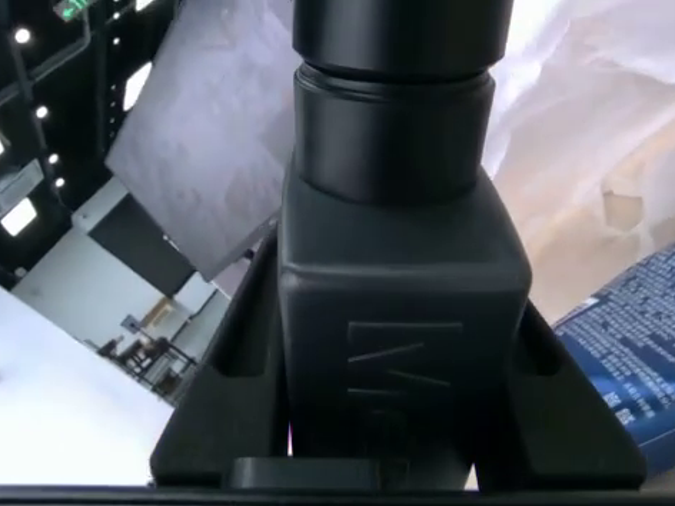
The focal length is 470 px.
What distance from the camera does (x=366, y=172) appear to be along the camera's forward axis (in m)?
0.069

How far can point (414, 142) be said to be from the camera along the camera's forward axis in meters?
0.066

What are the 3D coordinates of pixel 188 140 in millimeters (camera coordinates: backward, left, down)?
(-739, 239, -178)

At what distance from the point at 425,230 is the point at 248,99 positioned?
0.606 m

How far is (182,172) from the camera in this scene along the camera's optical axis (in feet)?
2.604

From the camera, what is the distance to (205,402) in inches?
2.84

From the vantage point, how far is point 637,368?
0.503ft

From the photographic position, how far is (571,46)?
0.221 metres

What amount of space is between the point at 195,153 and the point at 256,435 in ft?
2.410

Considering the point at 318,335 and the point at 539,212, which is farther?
the point at 539,212

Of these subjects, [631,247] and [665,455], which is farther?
[631,247]

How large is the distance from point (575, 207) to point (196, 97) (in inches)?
22.08

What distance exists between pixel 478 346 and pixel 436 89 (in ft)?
0.120

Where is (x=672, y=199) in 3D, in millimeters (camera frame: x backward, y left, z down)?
(-263, -189, -30)

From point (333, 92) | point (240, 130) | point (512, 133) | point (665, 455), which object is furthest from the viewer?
point (240, 130)

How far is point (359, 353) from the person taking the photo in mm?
68

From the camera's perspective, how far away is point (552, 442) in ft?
0.223

